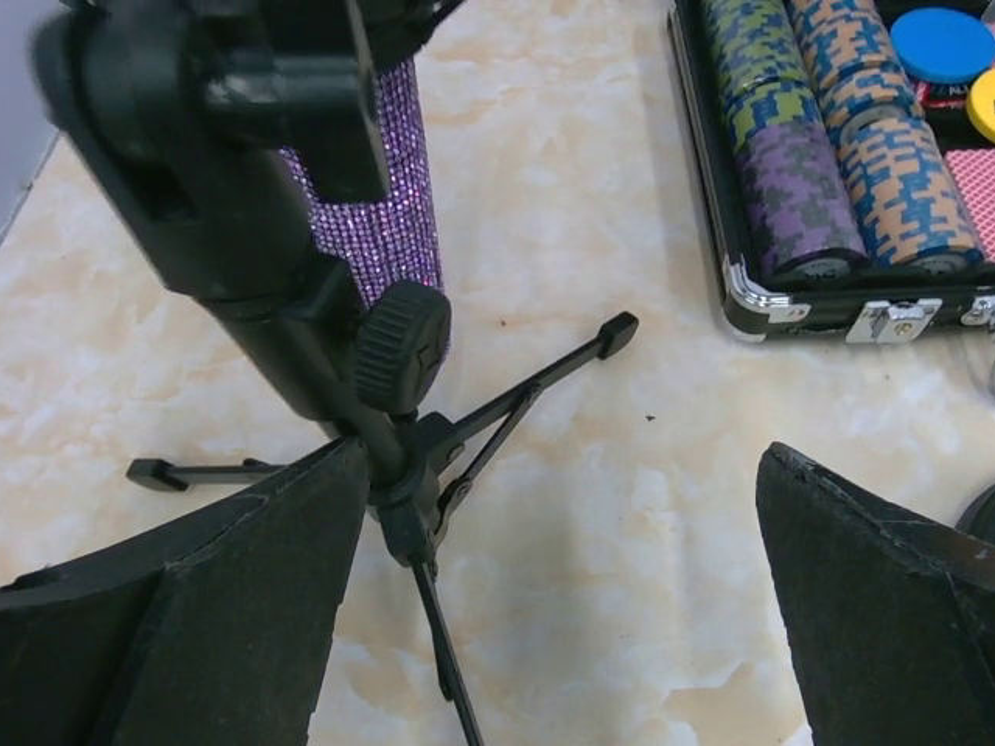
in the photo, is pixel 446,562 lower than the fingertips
Yes.

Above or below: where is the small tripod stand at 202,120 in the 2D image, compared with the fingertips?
Above.

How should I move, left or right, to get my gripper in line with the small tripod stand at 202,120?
Left.

